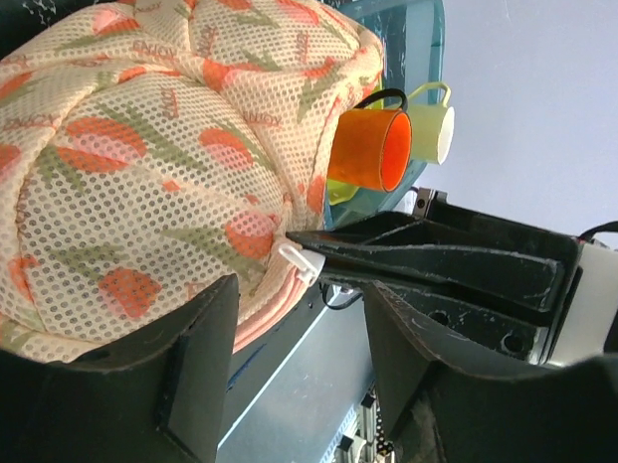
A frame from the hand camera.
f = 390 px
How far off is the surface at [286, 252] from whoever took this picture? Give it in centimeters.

Looks like 17.0cm.

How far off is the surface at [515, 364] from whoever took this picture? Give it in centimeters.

Looks like 7.0cm.

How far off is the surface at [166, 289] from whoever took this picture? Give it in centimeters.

Looks like 15.9cm.

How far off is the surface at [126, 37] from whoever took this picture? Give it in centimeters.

Looks like 19.2cm.

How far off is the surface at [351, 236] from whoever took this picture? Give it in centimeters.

Looks like 19.7cm.

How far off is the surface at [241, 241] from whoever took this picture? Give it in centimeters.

Looks like 16.8cm.

